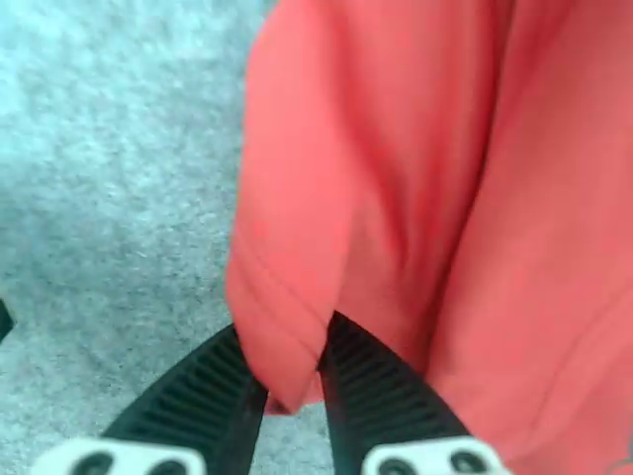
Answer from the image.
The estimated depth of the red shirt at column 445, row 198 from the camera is 11.2cm.
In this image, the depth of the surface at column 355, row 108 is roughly 10.1cm.
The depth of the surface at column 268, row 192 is 11.1cm.
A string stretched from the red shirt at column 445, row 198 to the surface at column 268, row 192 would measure 4.4cm.
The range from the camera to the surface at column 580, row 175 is 10.6cm.
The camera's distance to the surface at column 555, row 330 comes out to 12.8cm.
